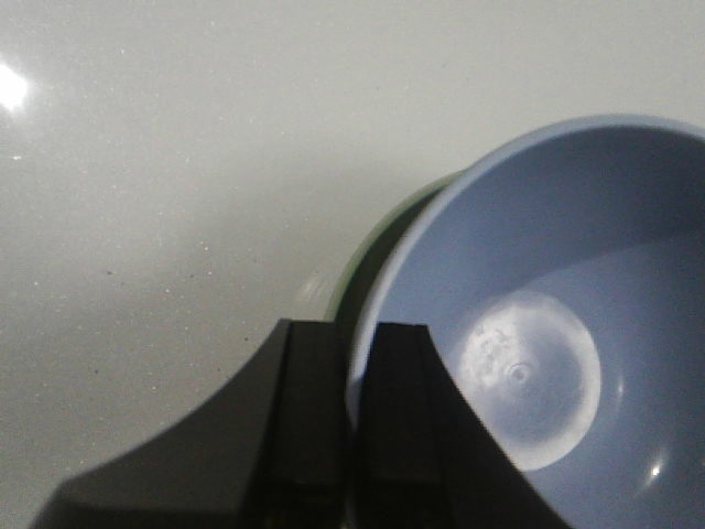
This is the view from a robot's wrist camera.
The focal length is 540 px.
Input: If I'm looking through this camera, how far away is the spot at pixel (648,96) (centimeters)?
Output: 25.2 centimeters
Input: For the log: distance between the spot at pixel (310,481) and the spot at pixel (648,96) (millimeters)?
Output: 249 millimeters
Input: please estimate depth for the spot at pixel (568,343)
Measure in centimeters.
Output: 17.1 centimeters
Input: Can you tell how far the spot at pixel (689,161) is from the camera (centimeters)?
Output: 13.6 centimeters
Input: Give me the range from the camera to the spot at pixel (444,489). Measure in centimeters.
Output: 7.0 centimeters
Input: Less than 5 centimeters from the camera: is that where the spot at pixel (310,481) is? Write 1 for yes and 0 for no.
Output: 0
